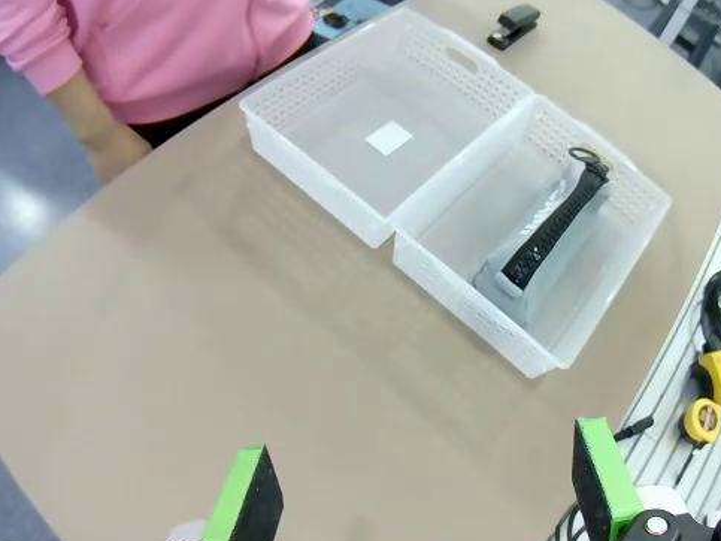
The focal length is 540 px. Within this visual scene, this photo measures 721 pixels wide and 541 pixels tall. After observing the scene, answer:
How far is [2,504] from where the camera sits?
3.800ft

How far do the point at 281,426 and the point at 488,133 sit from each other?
1.262 ft

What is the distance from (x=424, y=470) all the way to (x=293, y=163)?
0.337 metres

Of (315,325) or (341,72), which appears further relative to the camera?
(341,72)

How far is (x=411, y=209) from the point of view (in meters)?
0.526

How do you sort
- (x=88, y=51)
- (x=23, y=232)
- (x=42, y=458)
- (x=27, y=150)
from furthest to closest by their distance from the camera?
(x=27, y=150), (x=23, y=232), (x=88, y=51), (x=42, y=458)

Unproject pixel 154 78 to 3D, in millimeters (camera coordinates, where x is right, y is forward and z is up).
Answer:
(-274, 656, 255)

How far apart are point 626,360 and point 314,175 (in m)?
0.399

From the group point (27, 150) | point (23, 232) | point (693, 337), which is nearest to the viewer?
point (693, 337)

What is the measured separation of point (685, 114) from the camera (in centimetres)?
78.6

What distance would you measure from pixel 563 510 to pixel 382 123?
0.493m

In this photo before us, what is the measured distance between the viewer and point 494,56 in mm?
767

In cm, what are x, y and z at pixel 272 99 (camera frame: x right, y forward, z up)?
(-10.0, 58.9, 19.3)

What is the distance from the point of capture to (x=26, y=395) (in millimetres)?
458

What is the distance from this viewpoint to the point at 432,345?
53.6 centimetres

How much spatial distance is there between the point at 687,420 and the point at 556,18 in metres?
0.698

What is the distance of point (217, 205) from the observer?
0.582 m

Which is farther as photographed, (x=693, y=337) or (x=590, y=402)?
(x=693, y=337)

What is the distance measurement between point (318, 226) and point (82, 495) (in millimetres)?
366

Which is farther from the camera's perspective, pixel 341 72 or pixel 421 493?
pixel 341 72

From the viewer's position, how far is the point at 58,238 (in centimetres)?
54.0

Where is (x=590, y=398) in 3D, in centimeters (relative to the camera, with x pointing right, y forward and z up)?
(24.4, 52.9, -13.4)

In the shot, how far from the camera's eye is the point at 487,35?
78.9 centimetres
